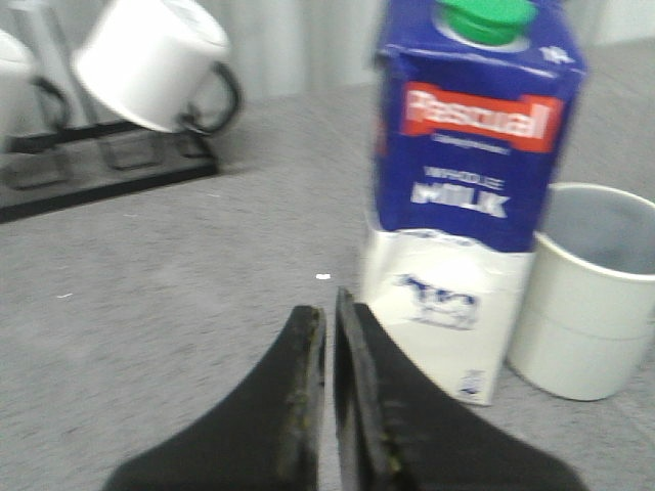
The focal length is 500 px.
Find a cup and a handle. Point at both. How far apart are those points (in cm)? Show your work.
Cup: at (585, 324), depth ≈ 25.3 cm
Handle: at (187, 120), depth ≈ 43.3 cm
Difference across the image ≈ 28.6 cm
Depth difference = 43.3 - 25.3 = 18.0 cm
Distance = √(difference across the image² + depth difference²) = √(28.6² + 18.0²) = 33.8 cm
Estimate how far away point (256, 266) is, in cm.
37.7
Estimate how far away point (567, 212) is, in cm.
29.4
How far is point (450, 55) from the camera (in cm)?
17.8
